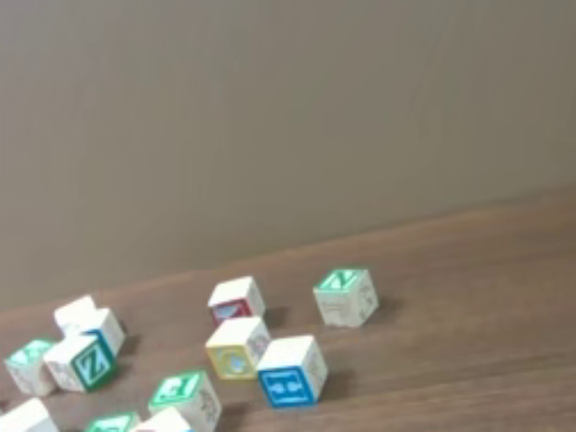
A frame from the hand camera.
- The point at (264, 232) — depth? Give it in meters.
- 0.664 m
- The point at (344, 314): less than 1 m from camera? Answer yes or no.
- yes
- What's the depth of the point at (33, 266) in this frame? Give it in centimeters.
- 73.1 cm
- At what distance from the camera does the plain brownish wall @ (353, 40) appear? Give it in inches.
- 22.7 in
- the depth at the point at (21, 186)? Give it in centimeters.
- 69.5 cm
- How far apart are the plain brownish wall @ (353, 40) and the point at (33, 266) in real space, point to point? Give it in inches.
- 14.7 in
